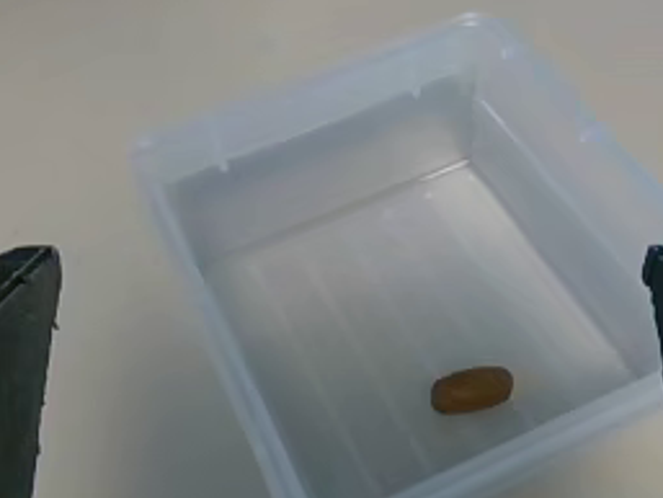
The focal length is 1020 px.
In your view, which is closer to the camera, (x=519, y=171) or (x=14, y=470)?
(x=14, y=470)

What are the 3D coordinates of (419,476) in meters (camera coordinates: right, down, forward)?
(0.020, 0.053, 0.243)

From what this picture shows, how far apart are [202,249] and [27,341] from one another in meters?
0.168

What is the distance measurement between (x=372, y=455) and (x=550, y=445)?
0.043 m

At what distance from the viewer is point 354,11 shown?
0.354 m

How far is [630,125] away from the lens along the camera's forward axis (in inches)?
12.05

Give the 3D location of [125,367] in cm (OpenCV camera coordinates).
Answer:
(-5.5, 3.1, 26.6)

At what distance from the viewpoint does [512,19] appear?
34.4 centimetres

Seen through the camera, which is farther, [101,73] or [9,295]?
[101,73]

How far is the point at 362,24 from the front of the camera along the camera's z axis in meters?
0.349

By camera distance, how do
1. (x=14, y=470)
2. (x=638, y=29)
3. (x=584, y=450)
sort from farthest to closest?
(x=638, y=29)
(x=584, y=450)
(x=14, y=470)

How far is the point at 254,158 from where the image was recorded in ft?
0.914

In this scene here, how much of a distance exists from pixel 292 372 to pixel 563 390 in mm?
67

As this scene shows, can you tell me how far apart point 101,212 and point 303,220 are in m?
0.061

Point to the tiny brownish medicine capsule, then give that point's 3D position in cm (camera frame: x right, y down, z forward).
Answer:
[470,393], at (3.3, 3.5, 25.0)

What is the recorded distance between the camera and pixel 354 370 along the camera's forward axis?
264 mm

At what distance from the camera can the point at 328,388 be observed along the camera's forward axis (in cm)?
26.0

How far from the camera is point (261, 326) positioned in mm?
273
